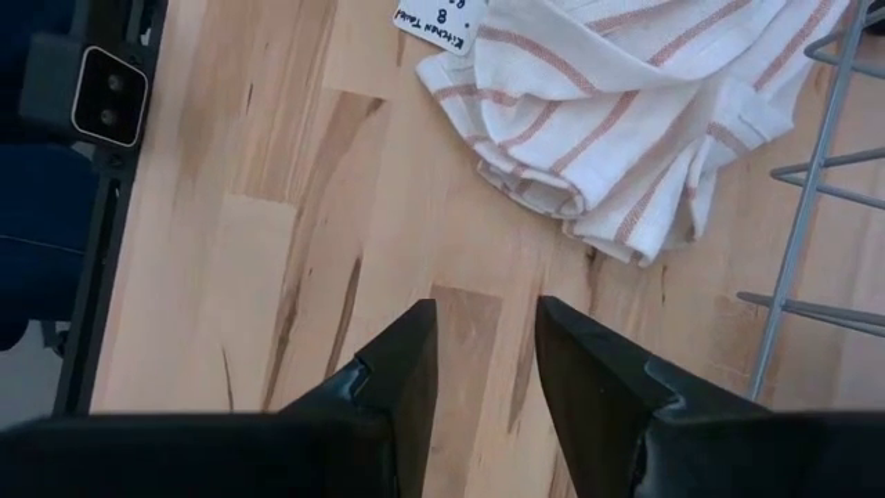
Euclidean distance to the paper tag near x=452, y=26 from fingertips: 21 cm.
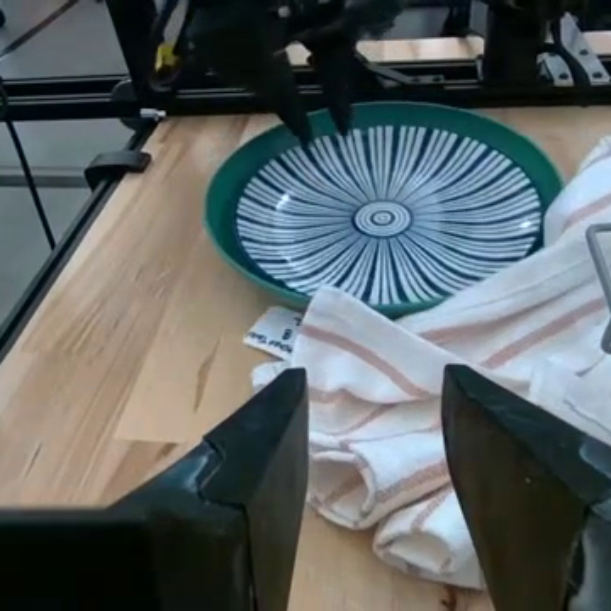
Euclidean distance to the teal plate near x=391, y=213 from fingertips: 30 cm.
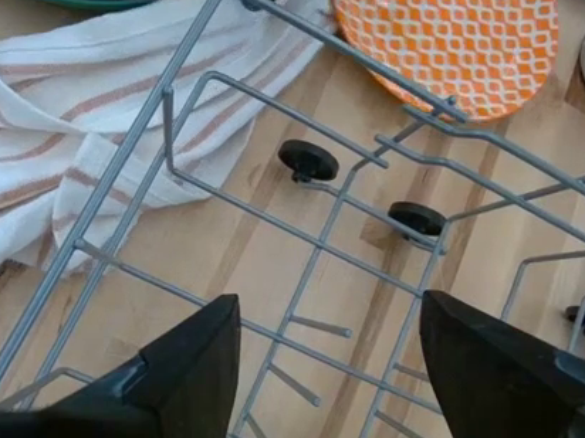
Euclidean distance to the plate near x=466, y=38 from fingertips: 38 cm.
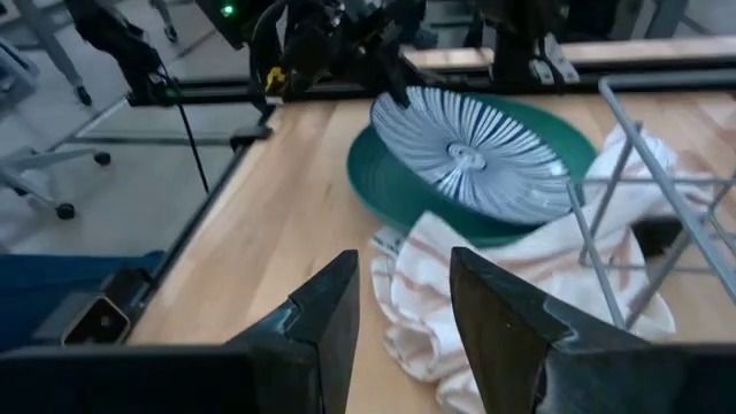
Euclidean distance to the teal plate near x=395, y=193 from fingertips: 27 cm.
